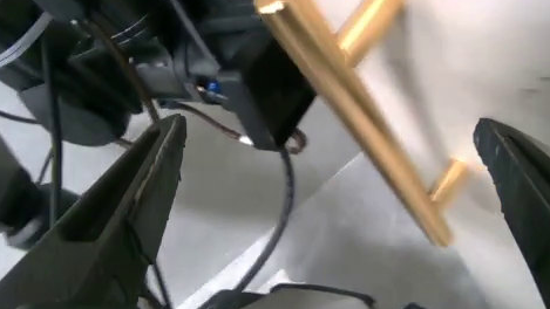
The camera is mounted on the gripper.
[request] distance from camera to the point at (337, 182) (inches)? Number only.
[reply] 36.0
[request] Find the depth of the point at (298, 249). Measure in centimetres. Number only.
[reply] 91.2
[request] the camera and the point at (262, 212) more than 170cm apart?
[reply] no
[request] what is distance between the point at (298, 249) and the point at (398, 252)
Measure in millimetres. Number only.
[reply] 247
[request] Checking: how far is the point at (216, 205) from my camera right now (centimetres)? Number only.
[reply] 82.2
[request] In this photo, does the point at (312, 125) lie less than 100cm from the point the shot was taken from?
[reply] yes
